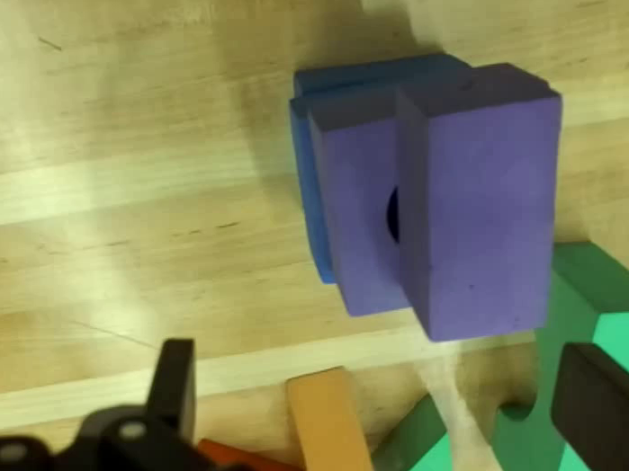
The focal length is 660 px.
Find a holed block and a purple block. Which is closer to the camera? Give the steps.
Holed block: at (609, 311), depth ≈ 29.9 cm
Purple block: at (477, 122), depth ≈ 18.2 cm
Compare the depths: 18.2 < 29.9
Answer: purple block
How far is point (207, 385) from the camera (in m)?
0.399
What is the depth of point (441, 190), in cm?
19.2
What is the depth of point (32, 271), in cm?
35.5
